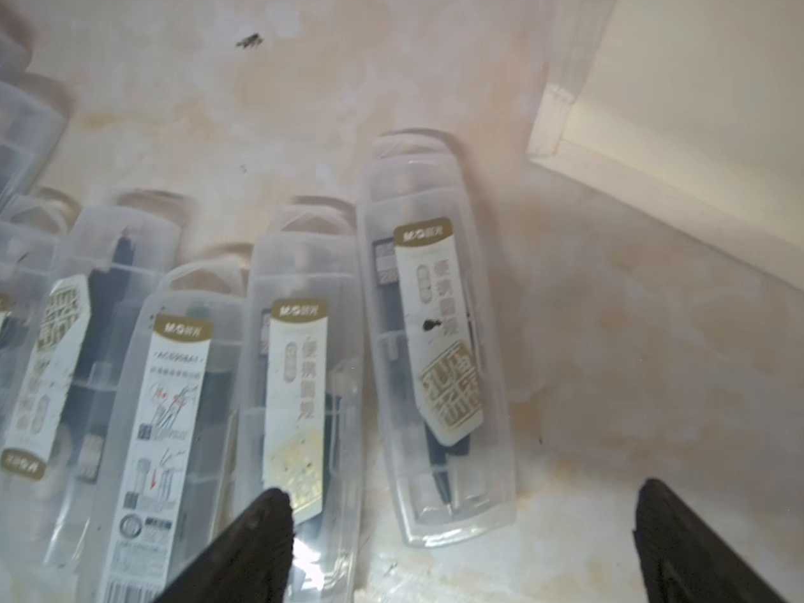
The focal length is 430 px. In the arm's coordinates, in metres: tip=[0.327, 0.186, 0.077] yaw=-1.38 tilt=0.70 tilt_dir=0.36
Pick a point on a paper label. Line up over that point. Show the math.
Paper label: at (162, 434)
Spot straight below the gripper: (491, 457)
Offset right in the image ≈ -0.120 m
Offset up in the image ≈ 0.007 m
Image right, in the arm's axes = (cos(yaw), sin(yaw)) = (cos(-1.38), sin(-1.38)) = (0.190, -0.982)
Image up, in the arm's axes = (-sin(yaw), cos(yaw)) = (0.982, 0.190)
Move = offset right × image right + offset up × image up = -0.120 × (0.190, -0.982) + 0.007 × (0.982, 0.190) = (-0.016, 0.119) m
Goal = tip + move = (0.327, 0.186) + (-0.016, 0.119) = (0.311, 0.305) m
Length of the move = √((-0.016)² + 0.119²) = 0.120 m
Lined up already (within 0.02 m)? 0.120 ≥ 0.02, so no
